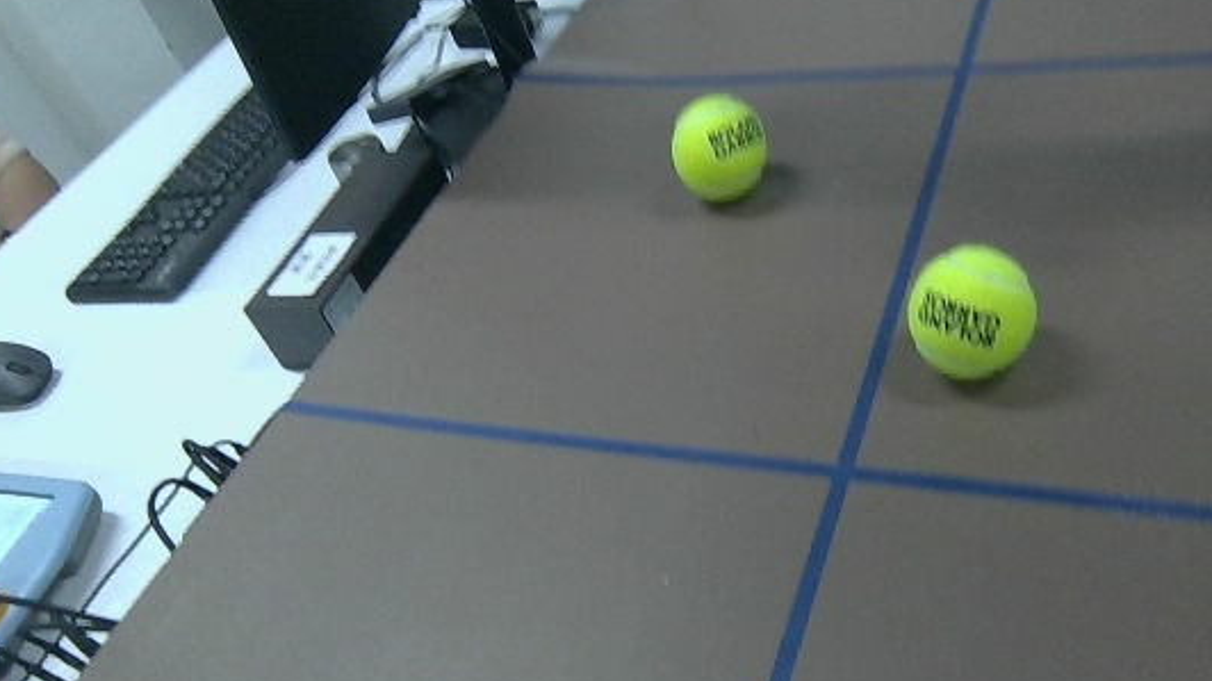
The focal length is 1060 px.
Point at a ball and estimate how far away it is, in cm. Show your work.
Position in the image: (971, 301)
Opposite edges: (943, 255), (1000, 369)
Size in pixels = sqrt((1000 - 943)**2 + (369 - 255)**2) = 127 px
Actual size ~ 6.9 cm
Distance from the camera = focal length * actual size / size in pixels = 1060 * 6.9 / 127 = 57.6 cm
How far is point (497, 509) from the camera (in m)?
0.61
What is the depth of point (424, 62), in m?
1.24
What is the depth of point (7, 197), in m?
1.48
